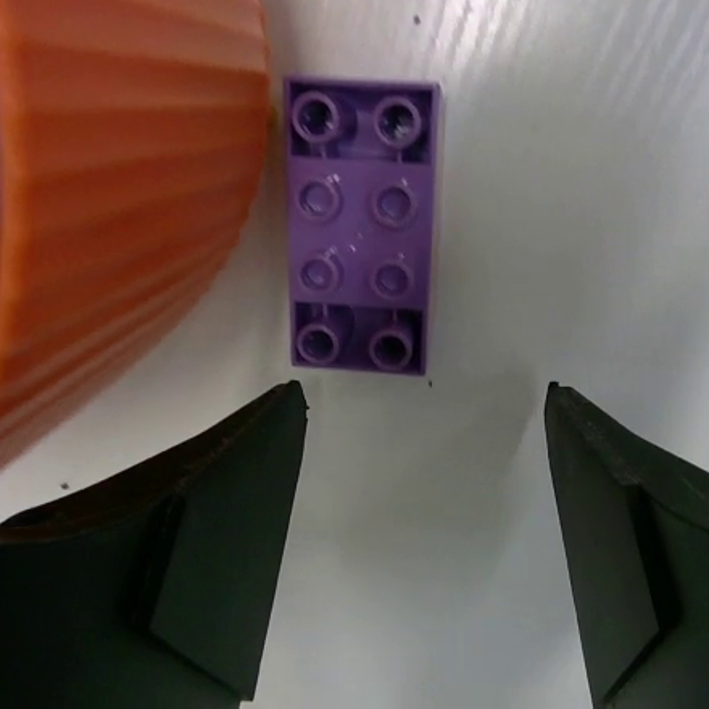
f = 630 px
sideways offset of the purple lego seen at (x=360, y=136) from fingertips = Left by 0.012 meters
forward distance from fingertips along the gripper's axis to the purple lego seen at (x=360, y=136) = 0.031 meters
